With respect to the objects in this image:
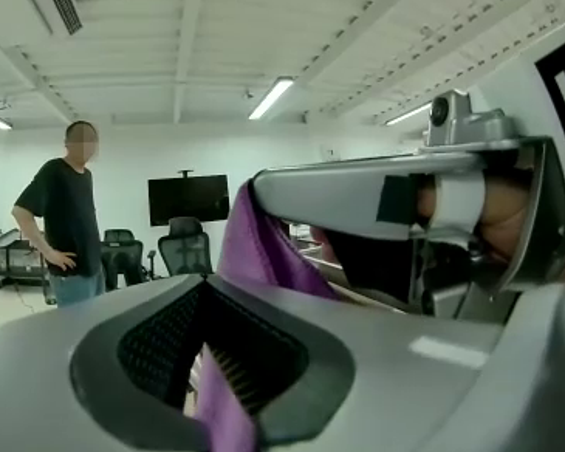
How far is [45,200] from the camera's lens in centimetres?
80.3

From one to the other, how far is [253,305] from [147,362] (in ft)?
0.14

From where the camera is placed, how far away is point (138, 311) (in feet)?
0.24

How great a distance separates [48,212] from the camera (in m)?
0.83

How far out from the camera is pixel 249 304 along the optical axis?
0.306ft

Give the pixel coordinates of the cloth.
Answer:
(229, 434)

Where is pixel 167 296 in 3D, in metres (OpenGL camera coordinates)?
(-0.042, -0.030, -0.086)

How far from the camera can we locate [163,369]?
0.08 metres

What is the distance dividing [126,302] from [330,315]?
73 mm

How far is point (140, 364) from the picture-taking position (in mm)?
68

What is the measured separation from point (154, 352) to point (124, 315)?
0.02m

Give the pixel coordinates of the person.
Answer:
[71, 219]

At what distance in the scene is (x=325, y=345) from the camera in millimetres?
72

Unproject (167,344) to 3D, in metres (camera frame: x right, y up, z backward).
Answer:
(-0.041, -0.049, -0.085)

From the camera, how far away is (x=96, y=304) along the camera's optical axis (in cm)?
7.0
